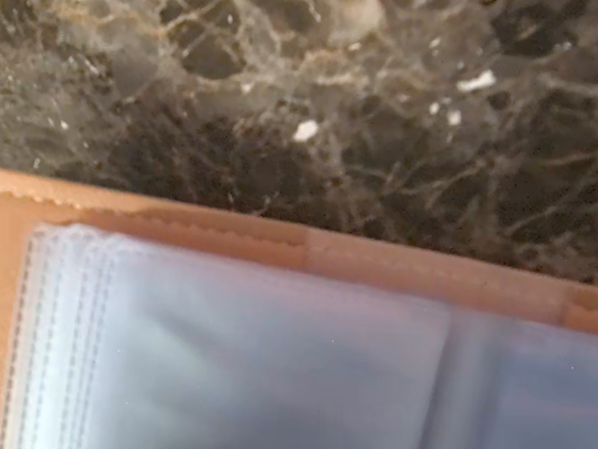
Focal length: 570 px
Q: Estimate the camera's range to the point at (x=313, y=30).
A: Roughly 108 mm.
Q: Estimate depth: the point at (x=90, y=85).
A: Roughly 119 mm.
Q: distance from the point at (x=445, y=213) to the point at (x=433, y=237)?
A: Roughly 4 mm.
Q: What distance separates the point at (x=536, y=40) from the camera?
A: Roughly 100 mm.
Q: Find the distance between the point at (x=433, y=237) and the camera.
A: Roughly 103 mm.
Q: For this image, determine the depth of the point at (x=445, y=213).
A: Roughly 103 mm.
